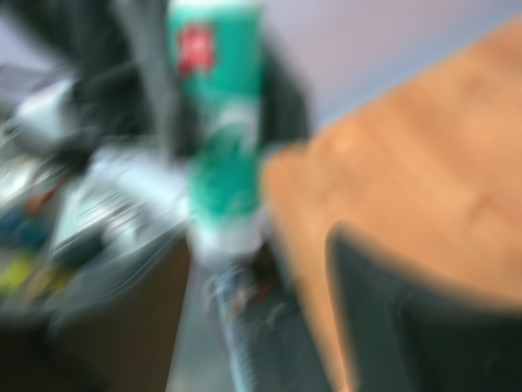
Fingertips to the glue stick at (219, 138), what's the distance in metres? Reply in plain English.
approx 0.077 meters

